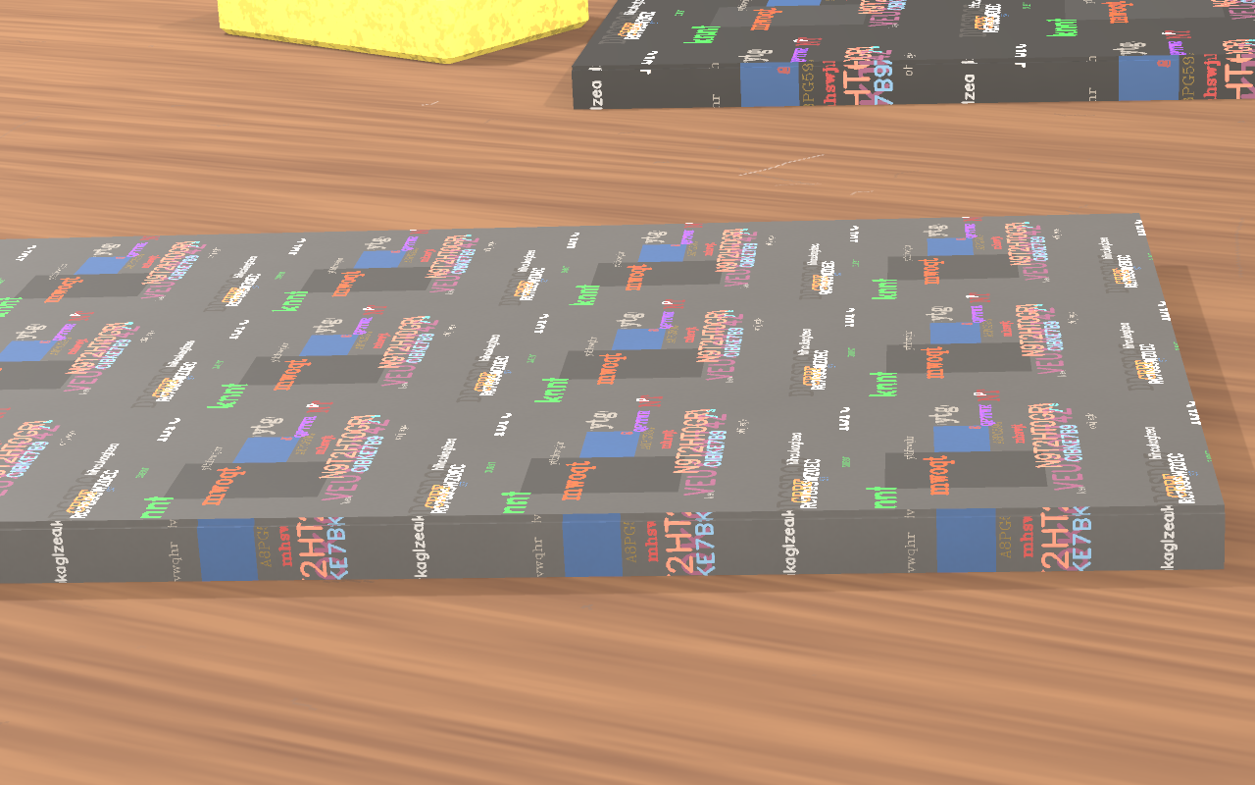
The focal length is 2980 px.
Compared with the point at (323,566), is the point at (1108,78) farther from the camera?
Answer: Yes
The point at (823,386) — depth? Round it. Reply in plain English.
Answer: 49 cm, roughly.
Along the viewing direction, how far away is the point at (6,467)? Round it. Reply in plain English.
Answer: The point at (6,467) sits about 47 cm away.
Taking depth into account, what's the distance between the point at (323,566) and the point at (84,311)? Round it. Reply in plain English.
Answer: They're about 13 cm apart.
